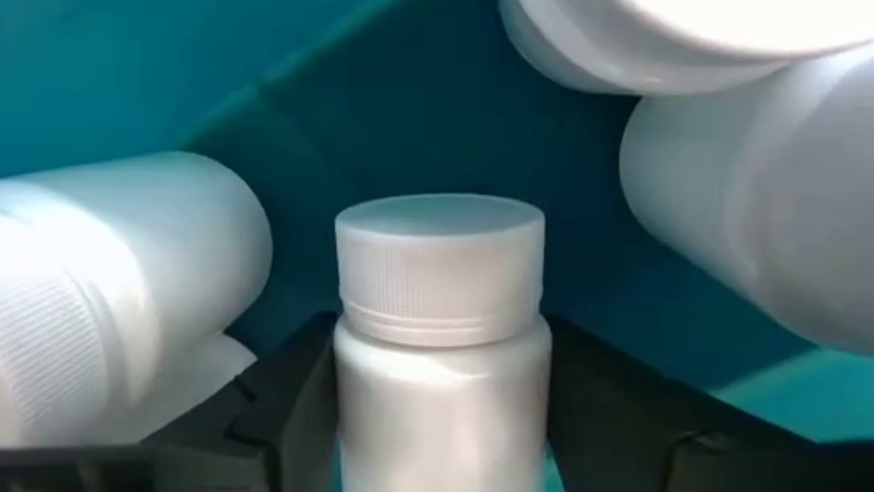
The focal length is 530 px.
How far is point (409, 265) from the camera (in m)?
0.08
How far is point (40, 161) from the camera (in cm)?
12.0
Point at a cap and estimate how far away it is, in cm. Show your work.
Position in the image: (440, 254)
Edges: (338, 269), (541, 269)
Apparent size = 541 - 338 = 203 px
Real size ≈ 3.2 cm
Depth = focal length * real size / apparent size = 530 * 3.2 / 203 = 8.4 cm
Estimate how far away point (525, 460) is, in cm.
8.7
